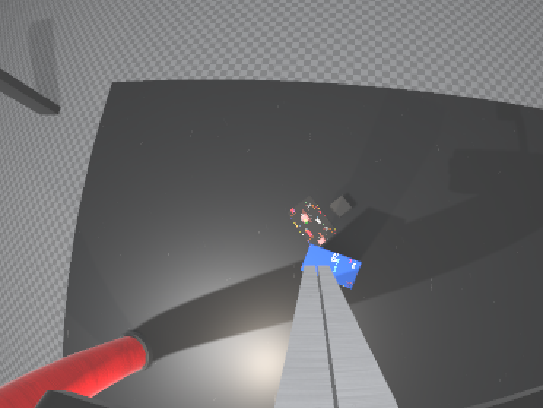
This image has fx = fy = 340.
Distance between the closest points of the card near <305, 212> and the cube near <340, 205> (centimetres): 1.6cm
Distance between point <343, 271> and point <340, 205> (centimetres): 21.1cm
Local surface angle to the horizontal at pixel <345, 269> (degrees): 0°
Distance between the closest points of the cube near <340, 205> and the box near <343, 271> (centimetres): 6.4cm
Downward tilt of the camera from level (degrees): 76°
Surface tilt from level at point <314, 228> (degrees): 0°
